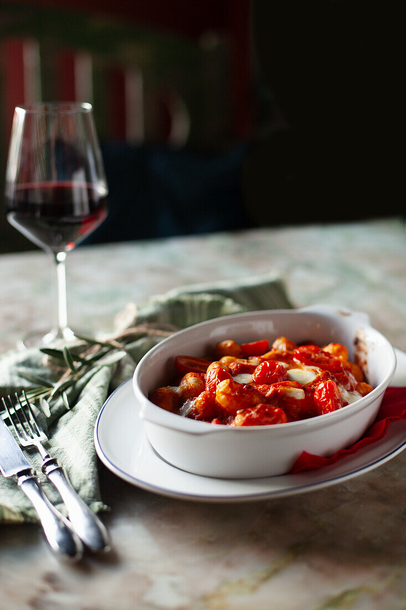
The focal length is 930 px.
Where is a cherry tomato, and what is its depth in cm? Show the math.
Location: (260, 416)
Edge pixels: (234, 418), (285, 413)
Size in the image = √((285 − 234)² + (418 − 413)²) = 51 px
Real size ≈ 3.6 cm
Depth = focal length × real size ÷ size in the image = 930 × 3.6 ÷ 51 = 65.6 cm
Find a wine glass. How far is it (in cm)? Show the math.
Location: (55, 188)
Edge pixels: (55, 102), (56, 337)
Size in the image = √((56 − 55)² + (337 − 102)²) = 235 px
Real size ≈ 24.0 cm
Depth = focal length × real size ÷ size in the image = 930 × 24.0 ÷ 235 = 95.0 cm
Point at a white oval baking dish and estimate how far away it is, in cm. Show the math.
Location: (273, 438)
Edge pixels: (145, 429), (394, 354)
Size in the image = √((394 − 145)² + (429 − 354)²) = 260 px
Real size ≈ 18.6 cm
Depth = focal length × real size ÷ size in the image = 930 × 18.6 ÷ 260 = 66.5 cm
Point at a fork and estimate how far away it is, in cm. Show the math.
Location: (56, 474)
Edge pixels: (9, 395), (103, 550)
Size in the image = √((103 − 9)² + (550 − 395)²) = 181 px
Real size ≈ 12.7 cm
Depth = focal length × real size ÷ size in the image = 930 × 12.7 ÷ 181 = 65.3 cm
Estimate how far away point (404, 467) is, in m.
0.728
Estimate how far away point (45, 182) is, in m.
0.945
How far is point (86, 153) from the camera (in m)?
0.959
